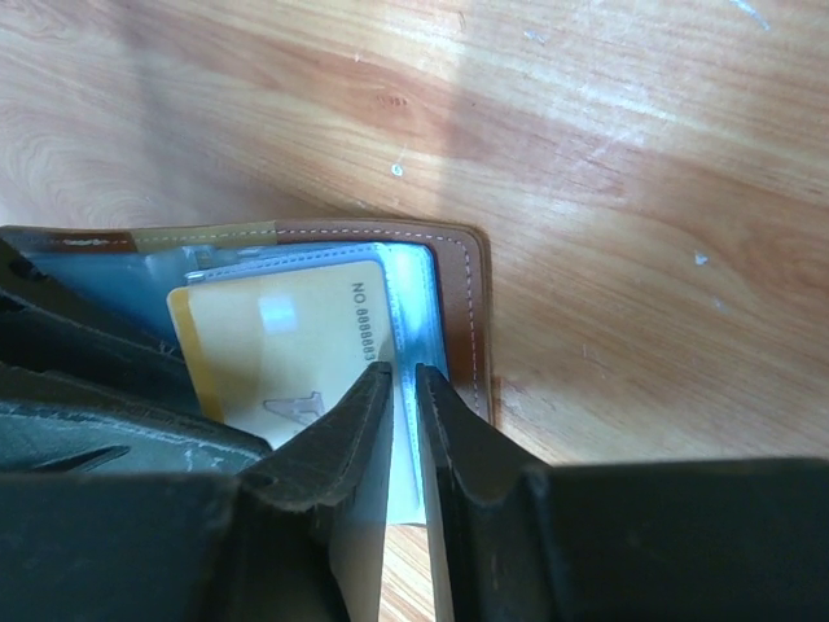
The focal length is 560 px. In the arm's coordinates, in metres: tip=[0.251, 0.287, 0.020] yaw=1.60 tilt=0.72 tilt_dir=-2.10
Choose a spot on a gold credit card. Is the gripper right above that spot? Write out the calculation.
Gold credit card: at (286, 331)
Where the gripper would land: (416, 355)
Gap right in the image ≈ -0.020 m
Gap up in the image ≈ 0.015 m
Image right, in the arm's axes = (cos(yaw), sin(yaw)) = (cos(1.60), sin(1.60)) = (-0.029, 1.000)
Image up, in the arm's axes = (-sin(yaw), cos(yaw)) = (-1.000, -0.029)
Move = gap right × image right + gap up × image up = -0.020 × (-0.029, 1.000) + 0.015 × (-1.000, -0.029) = (-0.014, -0.020) m
Target = tip + move = (0.251, 0.287) + (-0.014, -0.020) = (0.237, 0.267) m
Length of the move = √((-0.014)² + (-0.020)²) = 0.024 m
Lined up (within 0.02 m)? 0.024 ≥ 0.02, so no
